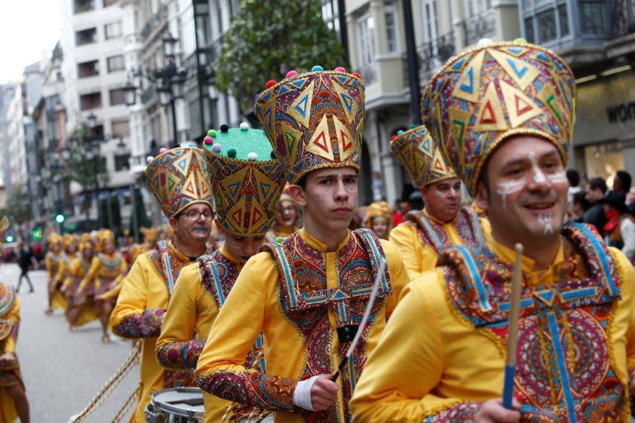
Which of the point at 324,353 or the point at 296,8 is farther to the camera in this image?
the point at 296,8

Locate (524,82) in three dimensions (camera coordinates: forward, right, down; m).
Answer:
(2.94, 0.57, -0.35)

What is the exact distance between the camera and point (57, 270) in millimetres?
28859

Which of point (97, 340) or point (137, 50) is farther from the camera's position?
point (137, 50)

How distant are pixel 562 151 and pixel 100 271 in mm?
20258

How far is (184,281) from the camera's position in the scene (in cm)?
584

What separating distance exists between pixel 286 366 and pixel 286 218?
25.4ft

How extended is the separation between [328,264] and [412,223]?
3.15 meters

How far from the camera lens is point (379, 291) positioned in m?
4.27

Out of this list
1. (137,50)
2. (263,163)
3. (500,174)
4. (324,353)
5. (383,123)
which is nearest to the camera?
(500,174)

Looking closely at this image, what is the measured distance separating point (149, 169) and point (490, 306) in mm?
5031

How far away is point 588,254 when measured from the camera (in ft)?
10.00

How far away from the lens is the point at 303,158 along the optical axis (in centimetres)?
430

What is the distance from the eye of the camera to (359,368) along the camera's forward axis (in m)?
4.20

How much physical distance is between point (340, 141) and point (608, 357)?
64.8 inches

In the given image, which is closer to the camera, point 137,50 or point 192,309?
point 192,309

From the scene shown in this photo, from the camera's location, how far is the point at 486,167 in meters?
2.97

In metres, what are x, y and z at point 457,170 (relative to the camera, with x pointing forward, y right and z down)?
(3.12, 0.41, -0.12)

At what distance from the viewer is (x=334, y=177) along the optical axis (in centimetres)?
429

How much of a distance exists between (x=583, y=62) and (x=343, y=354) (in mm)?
15686

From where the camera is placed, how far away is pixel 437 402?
9.89ft

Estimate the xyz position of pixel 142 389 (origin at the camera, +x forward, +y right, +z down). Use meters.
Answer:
(7.00, -1.15, 1.17)

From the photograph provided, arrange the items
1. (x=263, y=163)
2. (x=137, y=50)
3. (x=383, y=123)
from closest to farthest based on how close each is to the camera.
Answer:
(x=263, y=163)
(x=383, y=123)
(x=137, y=50)
